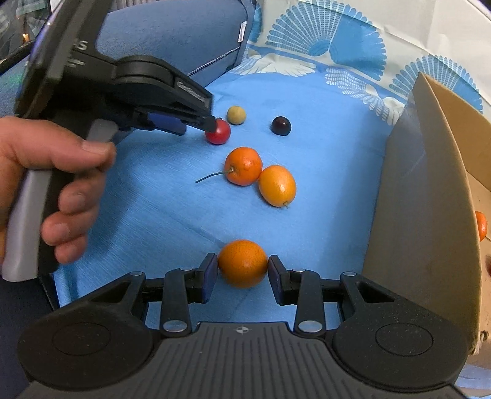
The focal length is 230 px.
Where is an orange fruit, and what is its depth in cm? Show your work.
Pixel: (242, 261)
Edges: (232, 241), (254, 285)
Size in the image = √((254 - 232)² + (285 - 241)²) = 49 px
Physical size ≈ 3.0 cm
Distance from the camera = focal length · physical size / size in the image = 230 · 3.0 / 49 = 14.1 cm
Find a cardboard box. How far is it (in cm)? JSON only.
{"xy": [425, 252], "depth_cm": 10.3}
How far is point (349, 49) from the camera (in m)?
0.37
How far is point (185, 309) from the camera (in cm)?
6.7
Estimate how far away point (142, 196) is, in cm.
22.0
